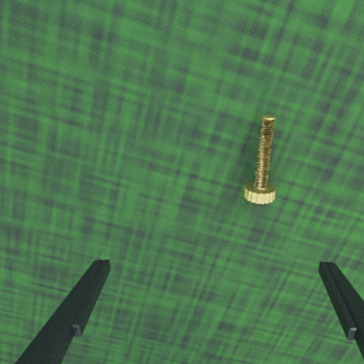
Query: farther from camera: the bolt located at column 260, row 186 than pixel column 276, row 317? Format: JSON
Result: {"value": false}
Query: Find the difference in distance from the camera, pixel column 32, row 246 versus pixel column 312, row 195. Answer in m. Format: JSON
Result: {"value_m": 0.04}
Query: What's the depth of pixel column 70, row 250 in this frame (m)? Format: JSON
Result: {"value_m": 0.25}
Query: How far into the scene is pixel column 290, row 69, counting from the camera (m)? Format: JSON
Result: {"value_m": 0.19}
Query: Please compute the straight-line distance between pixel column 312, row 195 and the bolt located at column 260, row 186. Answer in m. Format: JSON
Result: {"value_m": 0.04}
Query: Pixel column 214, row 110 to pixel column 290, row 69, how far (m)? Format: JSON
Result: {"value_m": 0.05}
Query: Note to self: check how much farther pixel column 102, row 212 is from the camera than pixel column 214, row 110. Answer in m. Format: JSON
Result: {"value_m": 0.04}
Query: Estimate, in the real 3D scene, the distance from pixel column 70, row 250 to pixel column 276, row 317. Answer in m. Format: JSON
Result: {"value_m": 0.16}
